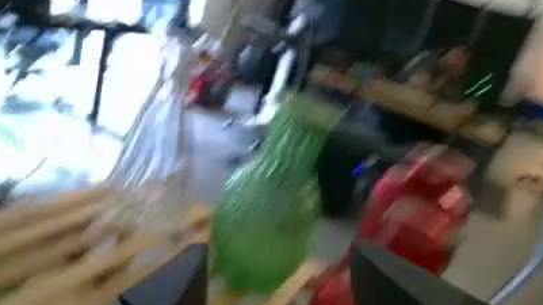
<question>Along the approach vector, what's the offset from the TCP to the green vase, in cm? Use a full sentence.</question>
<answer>Measured along the approach axis, the fingertips are short of the green vase by 15.6 cm.</answer>
